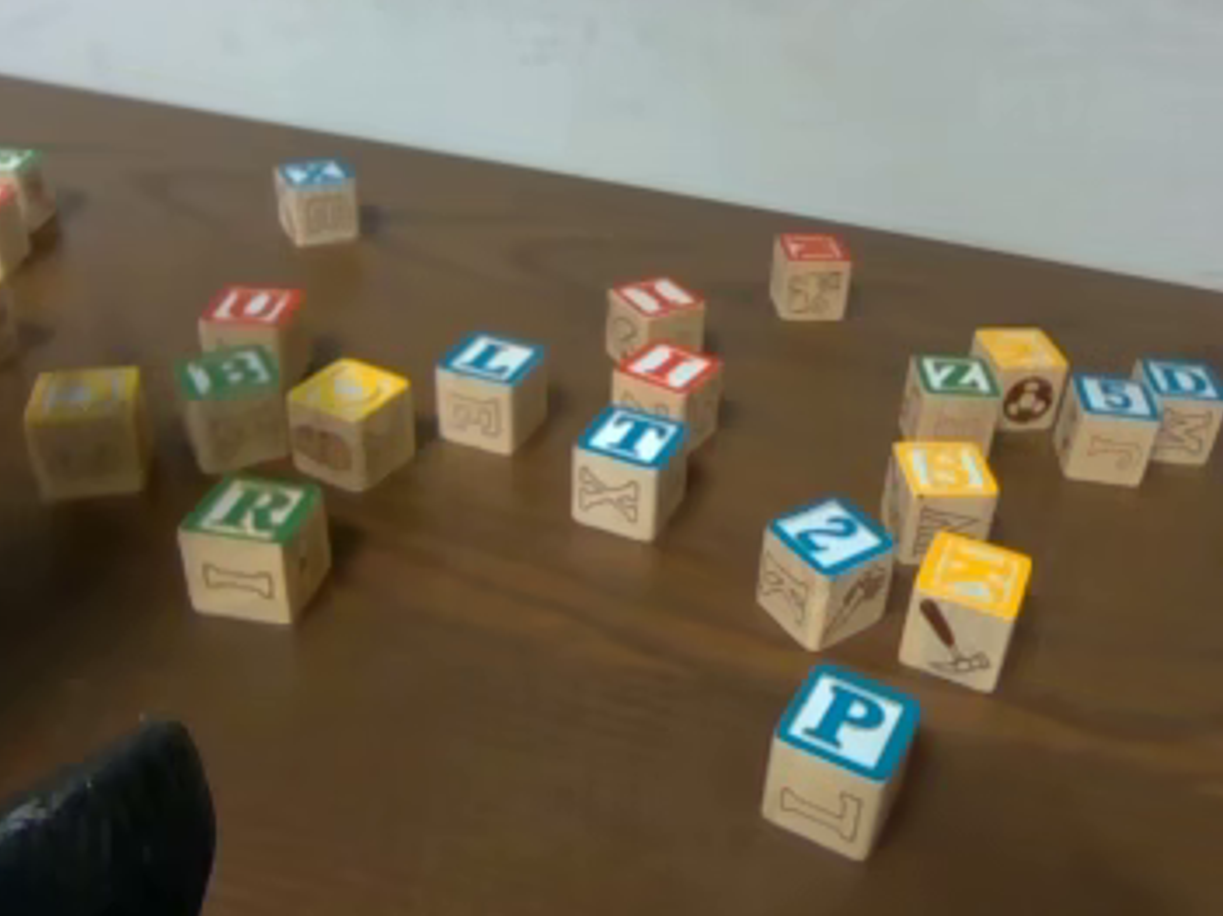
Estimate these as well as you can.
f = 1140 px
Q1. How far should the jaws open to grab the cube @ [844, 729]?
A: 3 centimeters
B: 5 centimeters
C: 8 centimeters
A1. A

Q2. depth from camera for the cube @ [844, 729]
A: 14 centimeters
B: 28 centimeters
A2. B

